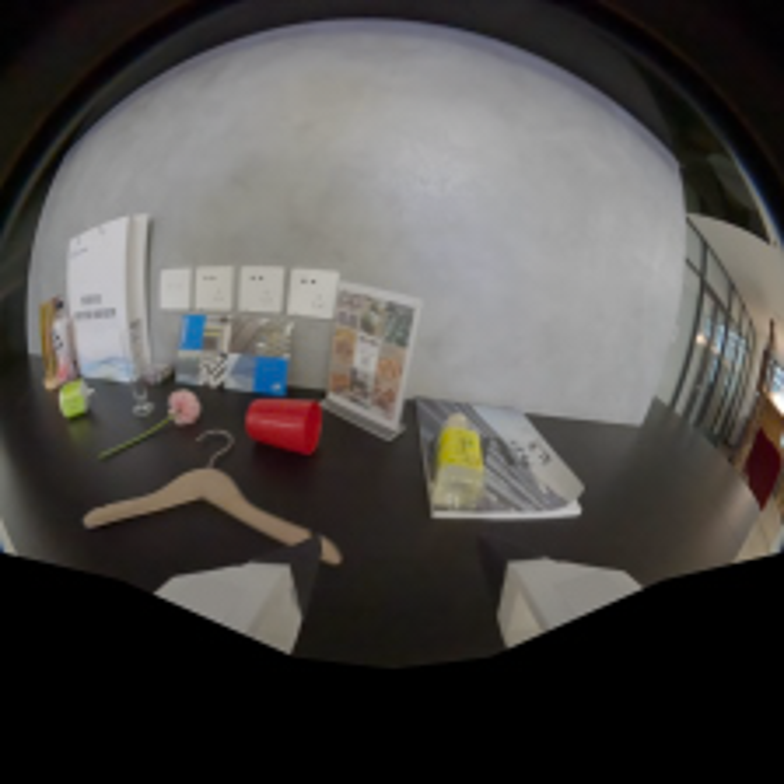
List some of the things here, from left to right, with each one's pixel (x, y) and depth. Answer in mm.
1. small wine glass: [138, 383]; 479 mm
2. white wall socket: [176, 285]; 474 mm
3. pink flower: [183, 407]; 406 mm
4. wooden clothes hanger: [208, 484]; 307 mm
5. white wall socket: [215, 285]; 486 mm
6. white wall socket: [260, 288]; 498 mm
7. red plastic cup: [295, 425]; 375 mm
8. white wall socket: [313, 292]; 509 mm
9. yellow bottle: [460, 449]; 368 mm
10. gray magazine: [523, 477]; 417 mm

